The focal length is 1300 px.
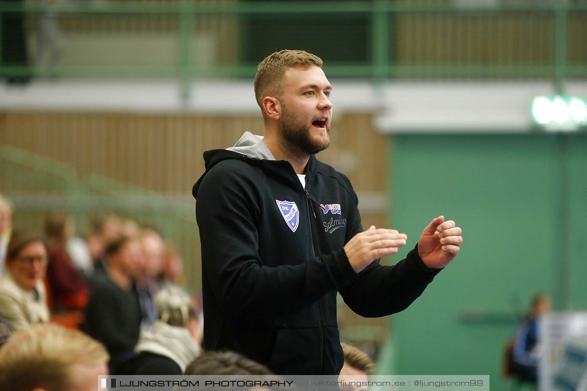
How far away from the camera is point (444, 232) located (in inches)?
151

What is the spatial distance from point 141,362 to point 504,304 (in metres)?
12.2

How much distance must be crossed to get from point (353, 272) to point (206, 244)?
20.6 inches

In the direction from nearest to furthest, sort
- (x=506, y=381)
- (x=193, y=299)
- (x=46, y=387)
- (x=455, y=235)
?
(x=46, y=387), (x=455, y=235), (x=193, y=299), (x=506, y=381)

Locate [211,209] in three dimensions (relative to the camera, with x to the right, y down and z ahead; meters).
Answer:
(-0.23, 0.04, 3.72)

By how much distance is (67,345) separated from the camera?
10.2 ft

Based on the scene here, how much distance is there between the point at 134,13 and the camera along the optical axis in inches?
717

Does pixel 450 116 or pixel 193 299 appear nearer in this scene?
pixel 193 299

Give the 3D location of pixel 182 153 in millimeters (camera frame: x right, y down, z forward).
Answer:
(-1569, -594, 18469)

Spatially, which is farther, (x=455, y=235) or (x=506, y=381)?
(x=506, y=381)

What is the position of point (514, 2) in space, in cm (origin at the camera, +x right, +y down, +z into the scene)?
(335, -293, 1978)

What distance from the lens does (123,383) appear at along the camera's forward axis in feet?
13.0

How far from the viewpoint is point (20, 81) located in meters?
18.4

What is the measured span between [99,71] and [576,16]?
22.6 ft

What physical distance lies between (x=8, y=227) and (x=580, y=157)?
11.1 metres

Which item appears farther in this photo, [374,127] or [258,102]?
[374,127]

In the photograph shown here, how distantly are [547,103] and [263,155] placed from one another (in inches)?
536

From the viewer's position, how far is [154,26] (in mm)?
19687

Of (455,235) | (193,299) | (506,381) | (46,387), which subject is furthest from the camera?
(506,381)

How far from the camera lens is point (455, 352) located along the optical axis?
1766cm

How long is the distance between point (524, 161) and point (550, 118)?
0.96m

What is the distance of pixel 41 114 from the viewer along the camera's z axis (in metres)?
18.5

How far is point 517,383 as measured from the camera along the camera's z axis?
16437 mm
